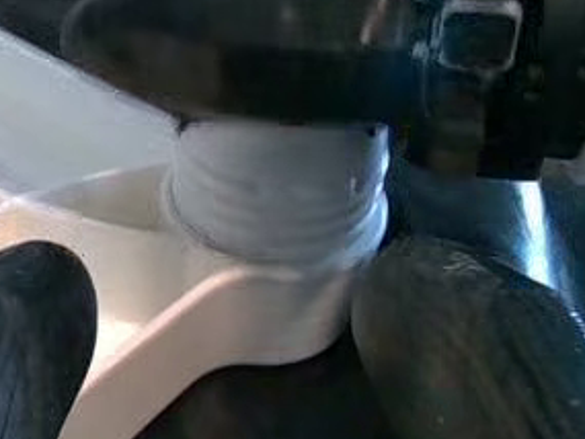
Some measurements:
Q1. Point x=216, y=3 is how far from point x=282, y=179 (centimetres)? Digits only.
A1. 4.2

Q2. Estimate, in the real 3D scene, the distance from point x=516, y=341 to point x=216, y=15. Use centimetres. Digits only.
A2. 7.9

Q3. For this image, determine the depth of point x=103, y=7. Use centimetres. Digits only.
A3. 13.7

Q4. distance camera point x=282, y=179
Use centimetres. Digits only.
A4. 16.4

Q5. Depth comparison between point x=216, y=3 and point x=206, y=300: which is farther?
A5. point x=206, y=300

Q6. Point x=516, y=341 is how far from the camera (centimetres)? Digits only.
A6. 7.3

